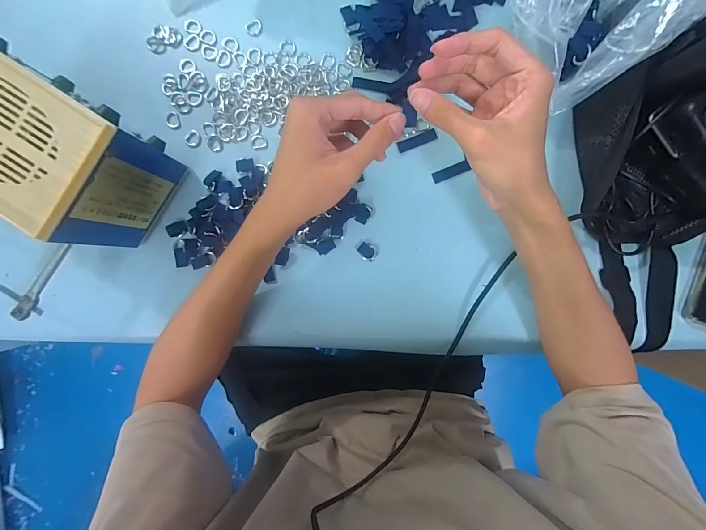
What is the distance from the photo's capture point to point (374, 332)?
37.6cm

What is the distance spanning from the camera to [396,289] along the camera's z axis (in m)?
0.377

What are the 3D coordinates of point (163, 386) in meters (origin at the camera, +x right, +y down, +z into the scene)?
(-0.192, 0.123, 0.326)

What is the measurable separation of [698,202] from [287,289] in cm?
44.3

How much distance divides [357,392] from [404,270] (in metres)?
0.284

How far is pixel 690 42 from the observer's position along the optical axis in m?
0.291

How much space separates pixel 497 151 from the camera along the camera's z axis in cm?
24.2

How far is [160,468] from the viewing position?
0.271 meters

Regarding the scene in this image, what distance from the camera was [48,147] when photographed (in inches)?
10.05

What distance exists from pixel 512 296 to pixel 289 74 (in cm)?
36.2

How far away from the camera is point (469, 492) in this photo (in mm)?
354

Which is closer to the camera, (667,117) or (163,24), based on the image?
(667,117)

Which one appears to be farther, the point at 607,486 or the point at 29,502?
the point at 29,502

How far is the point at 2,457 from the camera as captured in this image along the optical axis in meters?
1.136

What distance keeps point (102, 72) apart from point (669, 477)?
2.213ft

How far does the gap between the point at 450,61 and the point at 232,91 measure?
9.66 inches

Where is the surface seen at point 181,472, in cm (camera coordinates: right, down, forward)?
(-14.7, 17.8, 27.7)

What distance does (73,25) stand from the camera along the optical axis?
0.374 m

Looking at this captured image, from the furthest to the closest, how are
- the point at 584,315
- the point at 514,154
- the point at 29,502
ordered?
the point at 29,502
the point at 584,315
the point at 514,154

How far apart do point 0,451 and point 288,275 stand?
1.527 metres

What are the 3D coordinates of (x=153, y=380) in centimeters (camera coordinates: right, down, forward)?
(-20.2, 11.7, 32.6)

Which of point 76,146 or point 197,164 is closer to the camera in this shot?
point 76,146

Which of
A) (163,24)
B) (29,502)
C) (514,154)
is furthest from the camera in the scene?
(29,502)
